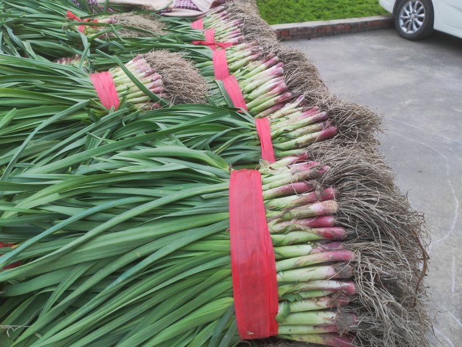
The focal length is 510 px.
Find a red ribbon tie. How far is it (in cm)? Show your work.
Position in the image: (251, 258)
Opposite edges: (244, 169), (259, 338)
Size in pixels = √((259 - 244)² + (338 - 169)²) = 170 px
True size ≈ 19.0 cm
Depth = focal length × true size / size in pixels = 510 × 19.0 / 170 = 57.0 cm
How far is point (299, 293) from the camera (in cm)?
58.5
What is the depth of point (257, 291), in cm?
57.4
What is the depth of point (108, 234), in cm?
58.9
